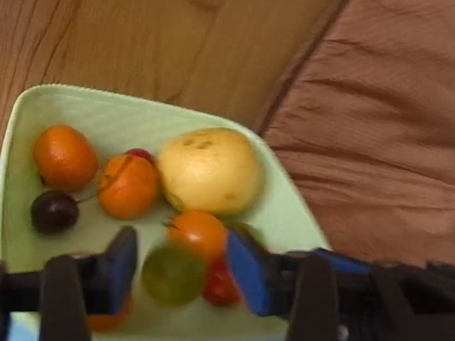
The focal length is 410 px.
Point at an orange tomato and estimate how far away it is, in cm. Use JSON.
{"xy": [127, 182], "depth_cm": 23.2}
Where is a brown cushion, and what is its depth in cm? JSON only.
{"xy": [383, 122], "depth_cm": 34.5}
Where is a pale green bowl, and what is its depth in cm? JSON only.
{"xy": [118, 122], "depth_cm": 26.5}
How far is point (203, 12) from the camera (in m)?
0.261
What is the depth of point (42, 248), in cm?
20.2
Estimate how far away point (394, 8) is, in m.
0.267
